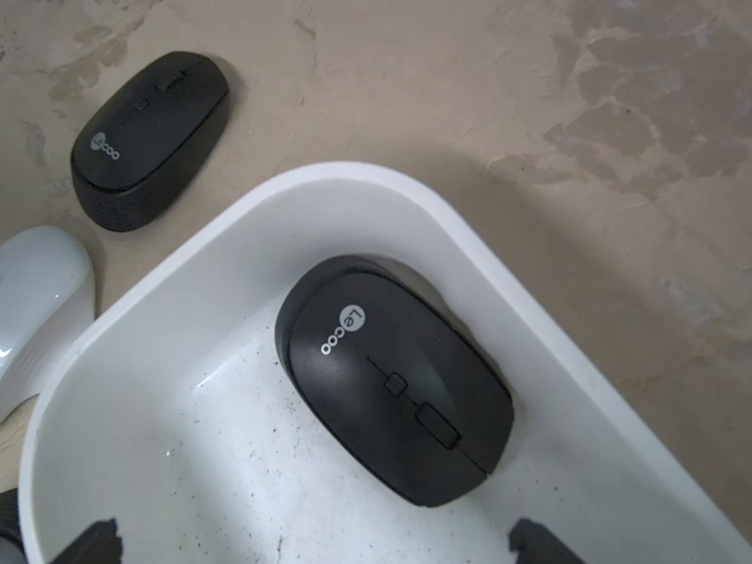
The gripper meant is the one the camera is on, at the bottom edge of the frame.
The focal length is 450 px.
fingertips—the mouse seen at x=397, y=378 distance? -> 76 millimetres
